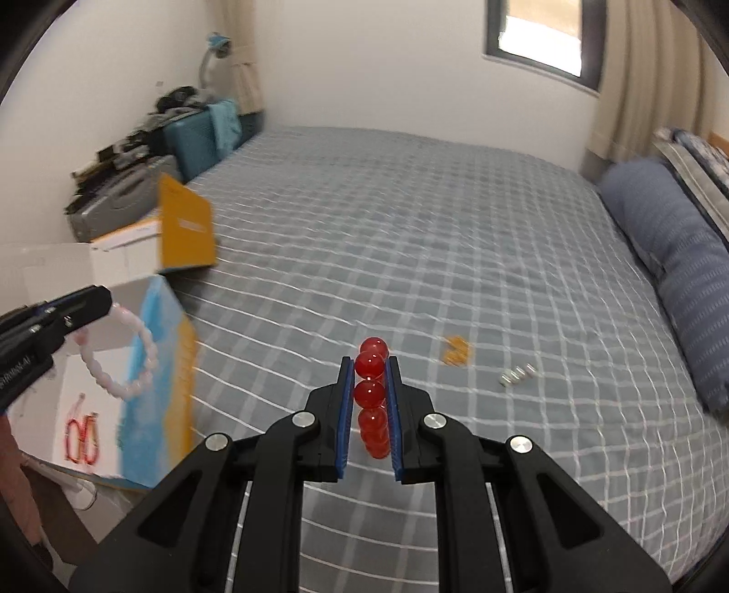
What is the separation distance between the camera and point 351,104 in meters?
0.971

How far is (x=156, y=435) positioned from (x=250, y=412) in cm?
11.6

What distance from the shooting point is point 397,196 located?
69.2 centimetres

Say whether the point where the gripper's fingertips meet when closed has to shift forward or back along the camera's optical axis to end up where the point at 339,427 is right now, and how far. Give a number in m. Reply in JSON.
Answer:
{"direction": "back", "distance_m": 0.051}

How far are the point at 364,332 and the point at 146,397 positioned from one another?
10.78 inches

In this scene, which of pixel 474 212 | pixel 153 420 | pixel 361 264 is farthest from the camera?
pixel 474 212

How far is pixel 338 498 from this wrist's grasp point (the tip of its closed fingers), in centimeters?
18.3

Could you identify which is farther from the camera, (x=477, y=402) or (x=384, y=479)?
(x=477, y=402)

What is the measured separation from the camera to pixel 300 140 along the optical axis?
97.5 centimetres

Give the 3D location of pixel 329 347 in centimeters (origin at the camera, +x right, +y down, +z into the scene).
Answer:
(-5.3, 6.3, 34.7)

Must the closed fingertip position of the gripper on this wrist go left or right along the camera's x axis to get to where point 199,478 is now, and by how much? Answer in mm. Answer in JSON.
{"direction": "left", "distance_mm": 46}

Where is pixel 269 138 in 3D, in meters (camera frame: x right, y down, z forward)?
(-0.441, -0.685, 1.016)

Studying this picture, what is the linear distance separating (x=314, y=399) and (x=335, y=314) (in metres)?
0.300

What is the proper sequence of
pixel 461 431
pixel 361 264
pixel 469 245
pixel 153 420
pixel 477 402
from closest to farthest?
pixel 461 431 → pixel 153 420 → pixel 477 402 → pixel 361 264 → pixel 469 245

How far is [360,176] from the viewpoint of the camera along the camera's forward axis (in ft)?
2.581

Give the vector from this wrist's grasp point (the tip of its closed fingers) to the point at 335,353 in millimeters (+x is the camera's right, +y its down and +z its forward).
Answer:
(-46, 33, 211)

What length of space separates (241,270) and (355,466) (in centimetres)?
37.3

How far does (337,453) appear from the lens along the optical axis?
0.227 feet

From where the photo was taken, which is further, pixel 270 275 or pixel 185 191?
pixel 270 275

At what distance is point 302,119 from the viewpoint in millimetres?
1065

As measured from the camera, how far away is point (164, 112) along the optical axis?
2.270ft

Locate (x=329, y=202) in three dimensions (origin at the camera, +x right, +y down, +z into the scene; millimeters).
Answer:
(-106, -236, 666)

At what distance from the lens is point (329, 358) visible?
0.334 meters

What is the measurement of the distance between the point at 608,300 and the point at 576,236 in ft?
0.823

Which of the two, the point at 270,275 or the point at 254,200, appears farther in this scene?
the point at 254,200

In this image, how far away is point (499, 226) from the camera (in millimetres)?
611

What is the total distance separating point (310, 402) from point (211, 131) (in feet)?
3.930
